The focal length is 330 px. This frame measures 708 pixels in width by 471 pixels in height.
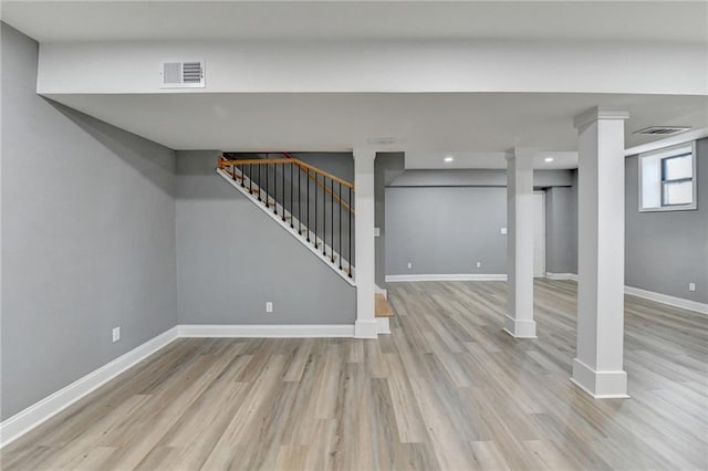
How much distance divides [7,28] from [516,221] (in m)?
4.78

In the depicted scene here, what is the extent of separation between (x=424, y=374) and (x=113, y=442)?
2.41 m

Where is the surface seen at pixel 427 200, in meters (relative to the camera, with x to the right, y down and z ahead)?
(1.87, -0.88, 8.26)

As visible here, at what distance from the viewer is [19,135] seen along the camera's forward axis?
2.16 meters

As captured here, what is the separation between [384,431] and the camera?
7.16ft

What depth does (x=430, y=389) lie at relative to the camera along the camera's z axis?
9.02 feet

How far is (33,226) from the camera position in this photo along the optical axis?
2258mm

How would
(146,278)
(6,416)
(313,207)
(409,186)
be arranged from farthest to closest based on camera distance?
(409,186)
(313,207)
(146,278)
(6,416)

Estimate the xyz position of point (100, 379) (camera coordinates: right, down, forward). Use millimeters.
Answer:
(-2219, 1262, 2846)

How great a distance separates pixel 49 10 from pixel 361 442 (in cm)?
321

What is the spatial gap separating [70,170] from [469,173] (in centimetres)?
758

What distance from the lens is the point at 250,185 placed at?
14.6ft

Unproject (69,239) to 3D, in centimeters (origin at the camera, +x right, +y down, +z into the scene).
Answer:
(-224, 3, 256)

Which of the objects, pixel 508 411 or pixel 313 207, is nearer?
pixel 508 411

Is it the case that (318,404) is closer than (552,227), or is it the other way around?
(318,404)

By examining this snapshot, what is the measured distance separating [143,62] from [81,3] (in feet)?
1.36

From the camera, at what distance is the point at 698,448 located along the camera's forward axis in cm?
200

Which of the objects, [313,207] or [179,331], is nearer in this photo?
[179,331]

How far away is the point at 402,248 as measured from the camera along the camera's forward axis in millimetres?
8250

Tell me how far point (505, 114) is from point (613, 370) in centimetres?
227

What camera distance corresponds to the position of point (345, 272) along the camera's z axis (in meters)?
4.27

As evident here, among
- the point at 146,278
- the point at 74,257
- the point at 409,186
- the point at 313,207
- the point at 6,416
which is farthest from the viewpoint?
the point at 409,186

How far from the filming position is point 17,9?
1.88m
